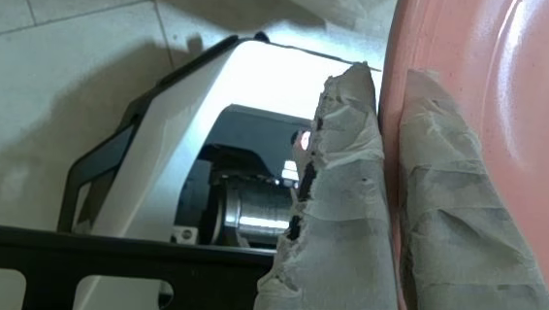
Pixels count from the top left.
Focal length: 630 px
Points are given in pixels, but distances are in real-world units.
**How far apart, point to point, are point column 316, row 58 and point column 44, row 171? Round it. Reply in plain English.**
In the real scene, point column 316, row 58 and point column 44, row 171 are separated by 47 cm, point to point.

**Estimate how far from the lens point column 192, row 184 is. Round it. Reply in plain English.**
The camera sees point column 192, row 184 at a depth of 87 cm.

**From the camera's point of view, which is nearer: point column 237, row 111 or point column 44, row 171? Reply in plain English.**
Comparing point column 237, row 111 with point column 44, row 171, the nearer to the camera is point column 237, row 111.

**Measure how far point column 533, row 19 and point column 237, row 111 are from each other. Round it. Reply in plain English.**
Point column 237, row 111 lies at a distance from point column 533, row 19 of about 70 cm.

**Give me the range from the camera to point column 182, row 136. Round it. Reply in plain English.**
The range from the camera to point column 182, row 136 is 82 cm.

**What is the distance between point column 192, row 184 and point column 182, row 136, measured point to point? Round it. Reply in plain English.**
A string stretched from point column 192, row 184 to point column 182, row 136 would measure 8 cm.

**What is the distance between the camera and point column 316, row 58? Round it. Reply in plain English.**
The z-distance from the camera to point column 316, row 58 is 87 cm.

